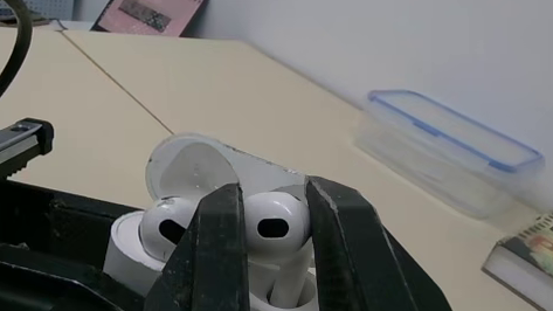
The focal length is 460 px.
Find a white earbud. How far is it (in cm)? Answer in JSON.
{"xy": [278, 225], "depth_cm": 9.2}
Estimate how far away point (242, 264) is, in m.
0.069
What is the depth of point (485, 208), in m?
0.522
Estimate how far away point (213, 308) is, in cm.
6.2
